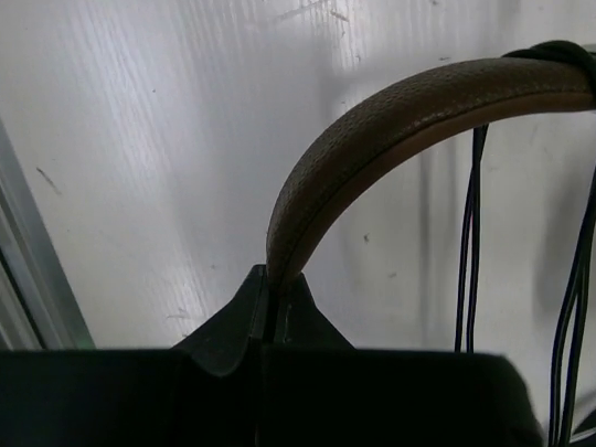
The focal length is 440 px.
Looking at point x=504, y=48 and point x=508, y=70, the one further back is point x=504, y=48.
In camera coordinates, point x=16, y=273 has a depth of 0.237 m.
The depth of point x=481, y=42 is 0.189 m.
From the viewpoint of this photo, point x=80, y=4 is 0.185 m away.
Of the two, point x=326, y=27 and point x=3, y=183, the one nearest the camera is point x=326, y=27.
